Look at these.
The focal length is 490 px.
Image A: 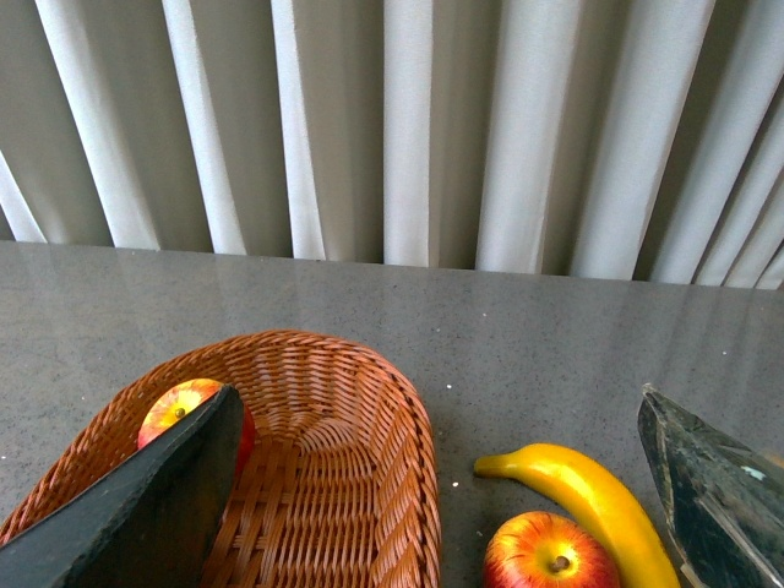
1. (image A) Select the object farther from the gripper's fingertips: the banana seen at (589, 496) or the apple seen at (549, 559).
the banana
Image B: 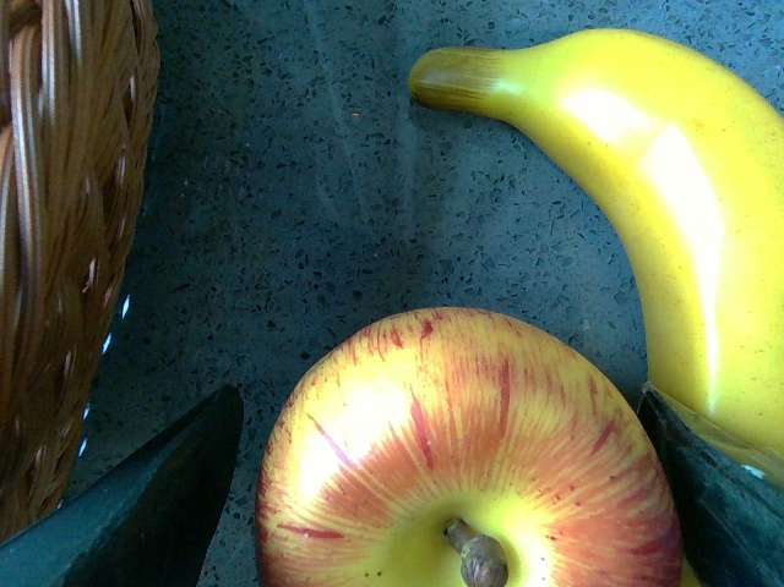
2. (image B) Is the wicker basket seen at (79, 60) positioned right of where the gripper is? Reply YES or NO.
NO
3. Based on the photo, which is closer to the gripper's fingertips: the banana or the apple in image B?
the apple
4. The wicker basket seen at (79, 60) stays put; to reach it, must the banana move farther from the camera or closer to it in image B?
closer
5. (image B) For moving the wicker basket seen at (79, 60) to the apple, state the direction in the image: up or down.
down
